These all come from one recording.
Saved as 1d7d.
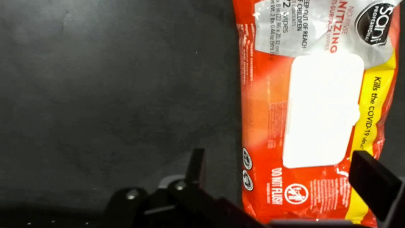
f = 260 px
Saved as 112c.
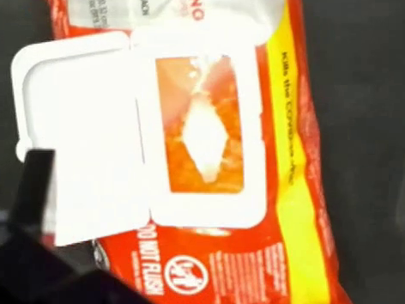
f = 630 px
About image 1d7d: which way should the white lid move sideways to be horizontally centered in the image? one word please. Left.
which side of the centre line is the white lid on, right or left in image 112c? Left.
